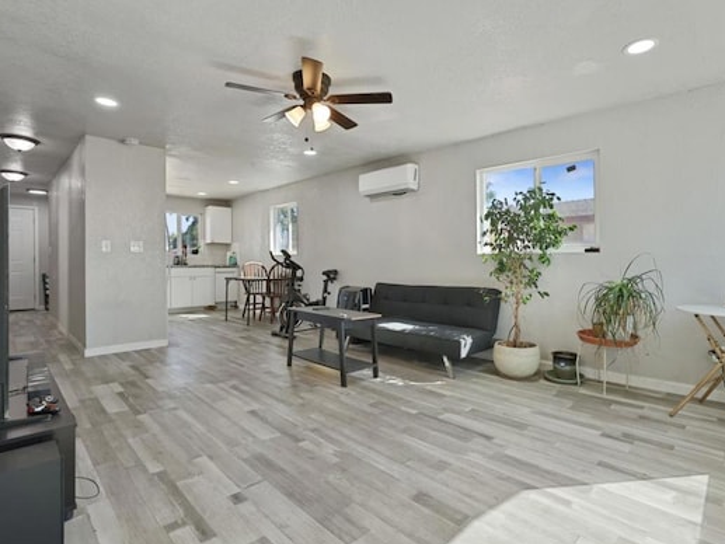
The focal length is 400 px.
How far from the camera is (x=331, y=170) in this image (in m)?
6.04

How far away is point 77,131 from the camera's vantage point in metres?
4.34

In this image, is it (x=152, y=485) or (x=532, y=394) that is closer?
(x=152, y=485)

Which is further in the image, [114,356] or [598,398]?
[114,356]

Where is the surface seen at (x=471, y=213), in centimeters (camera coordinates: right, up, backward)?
(124, 65, -436)

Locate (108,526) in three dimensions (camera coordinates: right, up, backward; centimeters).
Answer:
(-101, -102, -170)

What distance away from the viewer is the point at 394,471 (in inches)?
79.7

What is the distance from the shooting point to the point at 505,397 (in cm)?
306

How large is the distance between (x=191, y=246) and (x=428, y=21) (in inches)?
322

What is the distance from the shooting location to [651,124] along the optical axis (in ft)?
10.1

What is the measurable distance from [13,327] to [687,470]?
27.8 feet

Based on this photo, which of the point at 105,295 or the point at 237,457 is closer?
the point at 237,457

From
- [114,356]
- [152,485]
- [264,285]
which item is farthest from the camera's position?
[264,285]

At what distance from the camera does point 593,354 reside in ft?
11.3

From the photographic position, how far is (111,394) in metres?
3.30

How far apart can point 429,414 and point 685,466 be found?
4.74ft

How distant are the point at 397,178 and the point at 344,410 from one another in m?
2.96

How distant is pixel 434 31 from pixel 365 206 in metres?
3.43

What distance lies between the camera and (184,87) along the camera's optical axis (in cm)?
315

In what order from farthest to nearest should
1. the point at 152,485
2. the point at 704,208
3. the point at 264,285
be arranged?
the point at 264,285 → the point at 704,208 → the point at 152,485

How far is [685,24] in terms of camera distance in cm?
208

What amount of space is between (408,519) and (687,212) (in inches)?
120

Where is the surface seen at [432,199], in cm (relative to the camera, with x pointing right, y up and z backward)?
(86, 88, -475)
